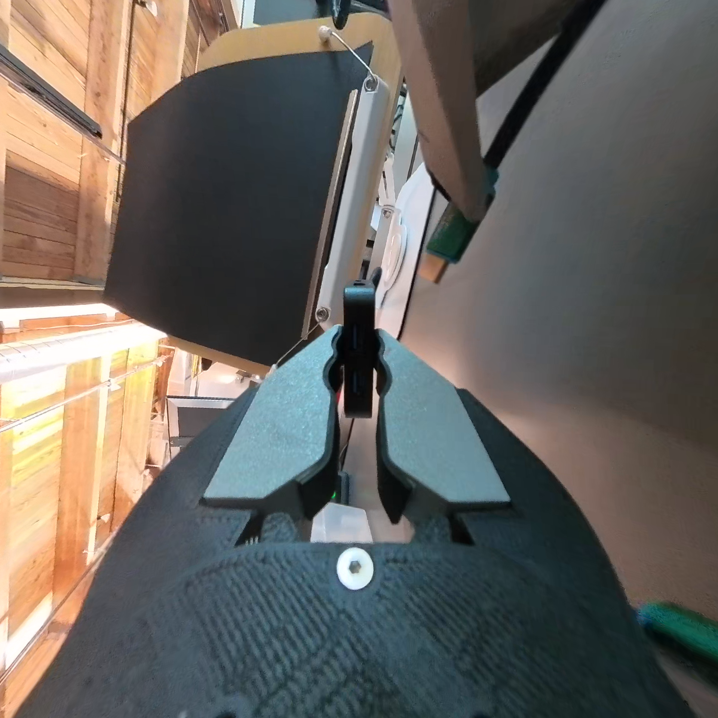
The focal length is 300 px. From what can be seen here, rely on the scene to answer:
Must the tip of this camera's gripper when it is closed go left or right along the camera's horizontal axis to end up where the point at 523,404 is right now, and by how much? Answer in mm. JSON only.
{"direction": "right", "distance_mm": 79}

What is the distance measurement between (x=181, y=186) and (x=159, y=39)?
610.6cm

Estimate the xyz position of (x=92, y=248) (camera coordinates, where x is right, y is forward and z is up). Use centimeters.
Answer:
(-301.6, 341.0, 125.5)

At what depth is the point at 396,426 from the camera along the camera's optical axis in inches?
3.19

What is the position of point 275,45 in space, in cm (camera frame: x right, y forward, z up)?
(-8.0, 28.8, 30.0)

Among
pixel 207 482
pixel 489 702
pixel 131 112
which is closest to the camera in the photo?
pixel 489 702

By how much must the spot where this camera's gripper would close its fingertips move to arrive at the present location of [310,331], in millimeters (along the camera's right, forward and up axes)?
(-43, 119, 10)

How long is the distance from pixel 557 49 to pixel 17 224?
418.2 cm

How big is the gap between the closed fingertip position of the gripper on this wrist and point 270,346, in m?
0.17

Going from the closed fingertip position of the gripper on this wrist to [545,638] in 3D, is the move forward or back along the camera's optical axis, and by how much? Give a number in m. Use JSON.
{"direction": "back", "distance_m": 0.109}

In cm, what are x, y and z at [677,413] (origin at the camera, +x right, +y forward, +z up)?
(9.2, 8.6, -1.6)

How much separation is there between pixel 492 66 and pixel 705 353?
0.11 meters

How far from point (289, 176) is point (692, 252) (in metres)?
0.29

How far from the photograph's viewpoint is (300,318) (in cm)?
28.3

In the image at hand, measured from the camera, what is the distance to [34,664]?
3.75 meters

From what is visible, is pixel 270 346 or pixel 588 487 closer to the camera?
pixel 588 487

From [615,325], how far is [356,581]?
0.12 metres

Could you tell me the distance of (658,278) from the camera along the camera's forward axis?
0.10 metres

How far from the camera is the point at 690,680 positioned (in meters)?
0.07

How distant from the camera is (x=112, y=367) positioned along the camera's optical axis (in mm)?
4378

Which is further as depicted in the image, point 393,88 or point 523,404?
point 393,88

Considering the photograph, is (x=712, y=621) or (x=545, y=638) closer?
(x=545, y=638)

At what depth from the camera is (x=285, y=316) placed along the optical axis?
28.9 cm

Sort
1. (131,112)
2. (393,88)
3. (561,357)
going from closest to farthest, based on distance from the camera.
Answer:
(561,357) → (393,88) → (131,112)

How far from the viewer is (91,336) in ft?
9.07

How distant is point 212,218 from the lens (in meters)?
0.33

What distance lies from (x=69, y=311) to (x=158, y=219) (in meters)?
2.44
